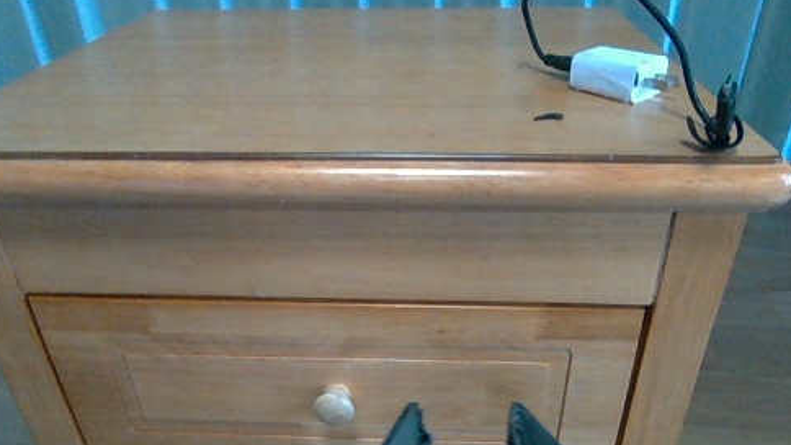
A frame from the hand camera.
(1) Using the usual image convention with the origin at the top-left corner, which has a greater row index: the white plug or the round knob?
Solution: The round knob
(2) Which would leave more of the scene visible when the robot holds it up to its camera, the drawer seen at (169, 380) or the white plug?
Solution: The white plug
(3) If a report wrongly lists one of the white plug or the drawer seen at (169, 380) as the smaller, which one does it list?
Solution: The drawer
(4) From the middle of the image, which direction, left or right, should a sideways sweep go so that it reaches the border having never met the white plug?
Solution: Left
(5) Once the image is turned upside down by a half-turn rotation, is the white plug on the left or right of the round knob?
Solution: Left
